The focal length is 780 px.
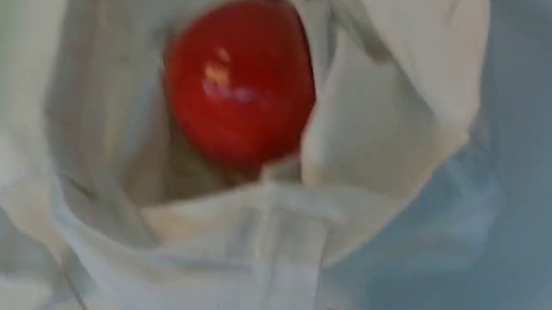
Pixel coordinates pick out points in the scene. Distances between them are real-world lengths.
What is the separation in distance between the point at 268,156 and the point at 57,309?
5.40 inches

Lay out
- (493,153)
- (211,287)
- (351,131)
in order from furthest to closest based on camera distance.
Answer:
1. (493,153)
2. (351,131)
3. (211,287)

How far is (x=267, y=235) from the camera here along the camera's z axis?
1.006ft

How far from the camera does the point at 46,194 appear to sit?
1.059ft

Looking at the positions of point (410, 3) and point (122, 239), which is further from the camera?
point (410, 3)

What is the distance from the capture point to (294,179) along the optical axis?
372mm

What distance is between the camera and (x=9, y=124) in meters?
0.441

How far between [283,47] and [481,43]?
9.2 cm

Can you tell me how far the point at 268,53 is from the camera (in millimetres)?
366

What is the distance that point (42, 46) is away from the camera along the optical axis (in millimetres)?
456

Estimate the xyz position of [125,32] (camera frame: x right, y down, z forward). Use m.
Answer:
(-0.073, -0.060, 0.384)

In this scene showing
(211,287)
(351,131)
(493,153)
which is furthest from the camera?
(493,153)

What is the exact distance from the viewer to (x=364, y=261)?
310 millimetres

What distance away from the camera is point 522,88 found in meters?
0.431

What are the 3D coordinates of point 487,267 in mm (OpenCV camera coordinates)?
(109, 58, 396)

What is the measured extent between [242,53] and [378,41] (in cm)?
7.1

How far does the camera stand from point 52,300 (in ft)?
1.329

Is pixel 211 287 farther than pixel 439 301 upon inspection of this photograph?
No

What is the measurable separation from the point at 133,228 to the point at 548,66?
25.1cm

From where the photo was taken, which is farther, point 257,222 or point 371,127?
point 371,127

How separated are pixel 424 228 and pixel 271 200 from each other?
6.3 cm

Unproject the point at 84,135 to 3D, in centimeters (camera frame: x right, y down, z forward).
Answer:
(-8.3, -0.9, 34.3)

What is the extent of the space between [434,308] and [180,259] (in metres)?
0.148
